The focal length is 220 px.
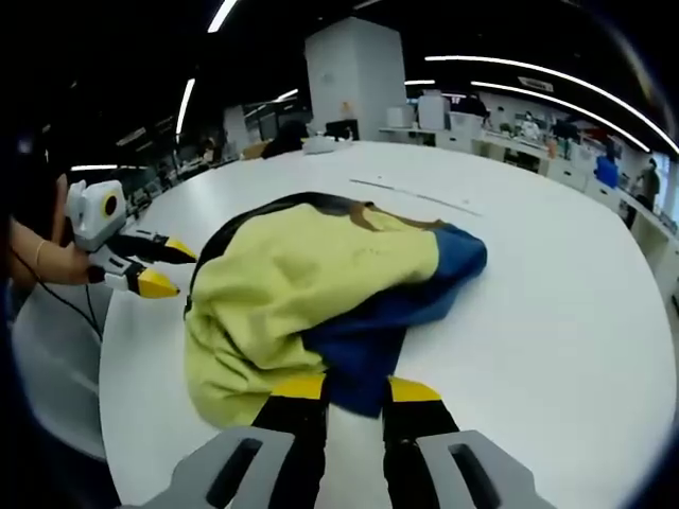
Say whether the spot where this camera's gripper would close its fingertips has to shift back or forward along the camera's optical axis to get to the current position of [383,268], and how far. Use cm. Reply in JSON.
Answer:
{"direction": "forward", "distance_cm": 2.7}

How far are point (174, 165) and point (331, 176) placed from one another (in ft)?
18.063

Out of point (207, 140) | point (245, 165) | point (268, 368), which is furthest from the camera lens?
point (207, 140)

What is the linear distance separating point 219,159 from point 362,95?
3536 millimetres

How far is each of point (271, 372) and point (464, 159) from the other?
0.841m

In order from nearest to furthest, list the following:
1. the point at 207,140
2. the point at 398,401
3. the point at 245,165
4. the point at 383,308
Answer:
1. the point at 398,401
2. the point at 383,308
3. the point at 245,165
4. the point at 207,140

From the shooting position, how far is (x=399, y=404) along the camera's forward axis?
8.1 cm

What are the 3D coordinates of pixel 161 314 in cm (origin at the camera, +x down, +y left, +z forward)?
(4.8, 22.5, 19.4)

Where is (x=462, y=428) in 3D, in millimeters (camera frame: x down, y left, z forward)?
(92, -66, 98)

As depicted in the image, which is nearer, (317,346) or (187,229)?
(317,346)

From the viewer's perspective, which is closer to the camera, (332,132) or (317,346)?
(317,346)

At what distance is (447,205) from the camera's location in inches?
13.43

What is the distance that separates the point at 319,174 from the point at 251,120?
5531mm

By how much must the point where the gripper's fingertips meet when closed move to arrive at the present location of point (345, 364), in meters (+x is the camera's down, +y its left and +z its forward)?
(0.001, 0.015, 0.005)

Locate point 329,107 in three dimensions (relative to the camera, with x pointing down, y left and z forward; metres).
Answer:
(-2.517, 0.327, 2.722)

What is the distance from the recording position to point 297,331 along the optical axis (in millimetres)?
142

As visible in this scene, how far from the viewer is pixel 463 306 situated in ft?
0.568

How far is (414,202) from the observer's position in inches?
13.88

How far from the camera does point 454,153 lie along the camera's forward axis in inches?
30.08

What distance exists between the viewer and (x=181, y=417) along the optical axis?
10.7 centimetres

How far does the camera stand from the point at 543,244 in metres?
0.234

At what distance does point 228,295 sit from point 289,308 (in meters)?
0.045

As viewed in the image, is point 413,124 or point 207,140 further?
point 207,140

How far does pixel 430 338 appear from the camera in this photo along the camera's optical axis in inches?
6.06

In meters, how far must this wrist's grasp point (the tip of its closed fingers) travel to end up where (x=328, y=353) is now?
0.027

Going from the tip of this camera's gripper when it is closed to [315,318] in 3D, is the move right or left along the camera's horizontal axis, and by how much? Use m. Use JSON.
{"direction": "left", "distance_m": 0.034}

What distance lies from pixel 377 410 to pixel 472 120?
2.535 metres
